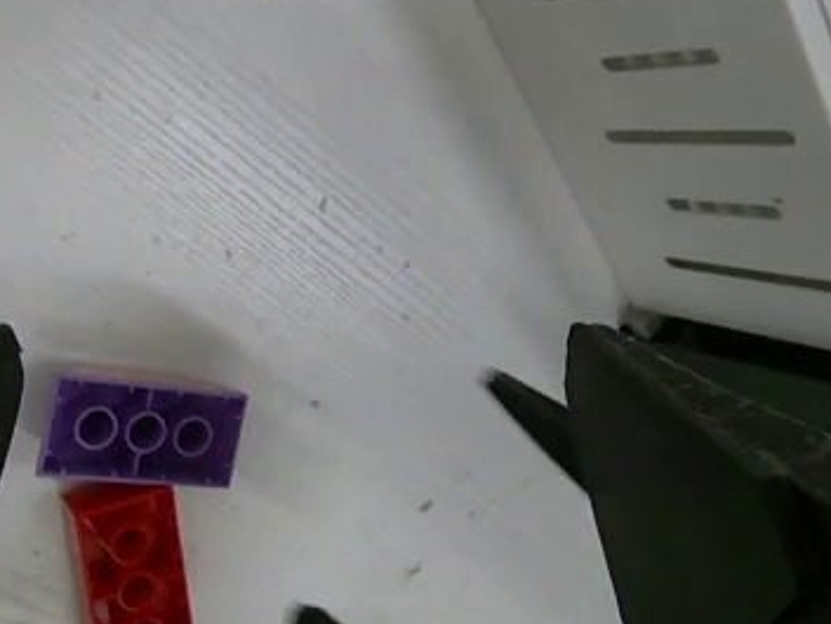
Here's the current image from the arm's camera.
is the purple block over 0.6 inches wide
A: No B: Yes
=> B
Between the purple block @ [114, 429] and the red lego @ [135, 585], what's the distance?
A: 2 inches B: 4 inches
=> A
